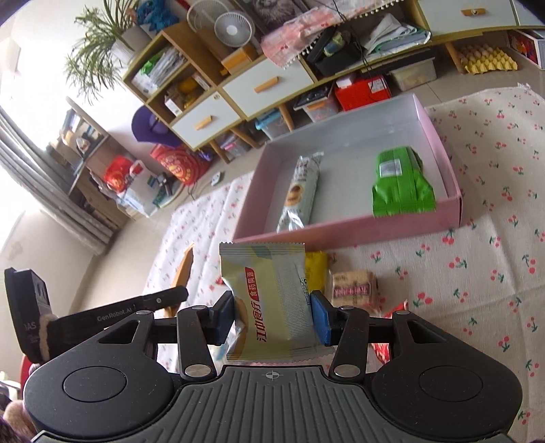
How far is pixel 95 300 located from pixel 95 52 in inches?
73.97

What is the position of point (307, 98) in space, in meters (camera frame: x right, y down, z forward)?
(0.151, -0.601, 1.003)

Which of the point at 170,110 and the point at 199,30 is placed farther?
the point at 170,110

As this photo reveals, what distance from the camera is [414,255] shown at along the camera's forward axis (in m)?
0.213

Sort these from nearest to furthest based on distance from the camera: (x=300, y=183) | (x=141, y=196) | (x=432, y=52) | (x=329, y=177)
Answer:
(x=300, y=183) < (x=329, y=177) < (x=432, y=52) < (x=141, y=196)

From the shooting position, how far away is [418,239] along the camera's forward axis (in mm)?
218

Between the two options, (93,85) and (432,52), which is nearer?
(432,52)

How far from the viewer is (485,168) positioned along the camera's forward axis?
0.659ft

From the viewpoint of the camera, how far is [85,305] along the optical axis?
1.851 m

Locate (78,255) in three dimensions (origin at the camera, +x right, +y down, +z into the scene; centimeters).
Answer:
(-200.9, 20.4, 205.2)

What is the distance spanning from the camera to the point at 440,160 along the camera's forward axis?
0.723ft

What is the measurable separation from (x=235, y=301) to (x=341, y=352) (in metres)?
0.066

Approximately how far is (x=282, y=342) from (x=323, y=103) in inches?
44.07

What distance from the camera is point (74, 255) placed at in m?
2.014

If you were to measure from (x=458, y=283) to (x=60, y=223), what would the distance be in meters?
2.772

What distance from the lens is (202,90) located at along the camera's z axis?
114.4 cm

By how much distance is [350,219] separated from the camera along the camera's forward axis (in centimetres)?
22.2

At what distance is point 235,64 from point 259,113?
0.265 meters

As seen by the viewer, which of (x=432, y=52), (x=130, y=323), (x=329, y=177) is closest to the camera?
(x=130, y=323)

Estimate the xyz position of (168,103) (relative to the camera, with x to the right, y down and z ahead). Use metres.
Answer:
(-0.548, -0.683, 1.114)

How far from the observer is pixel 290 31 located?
0.771 m

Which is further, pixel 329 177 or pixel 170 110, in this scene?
pixel 170 110

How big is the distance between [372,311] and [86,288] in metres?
2.811
